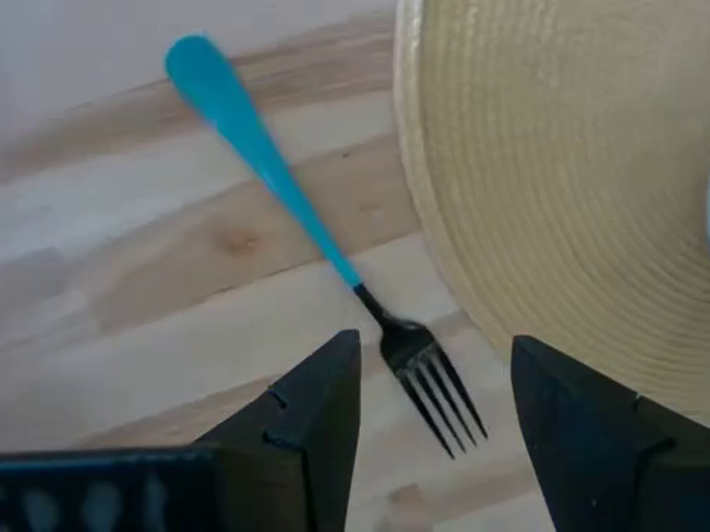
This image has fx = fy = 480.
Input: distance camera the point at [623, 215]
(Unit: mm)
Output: ~203 millimeters
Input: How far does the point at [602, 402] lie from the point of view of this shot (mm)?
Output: ~69 millimeters
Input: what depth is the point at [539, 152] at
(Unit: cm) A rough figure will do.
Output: ~19 centimeters
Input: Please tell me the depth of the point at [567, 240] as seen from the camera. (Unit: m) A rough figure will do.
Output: ~0.21 meters
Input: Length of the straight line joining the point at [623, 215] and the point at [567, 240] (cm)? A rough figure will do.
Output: ~3 centimeters
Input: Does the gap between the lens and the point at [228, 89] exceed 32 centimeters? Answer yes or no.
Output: no
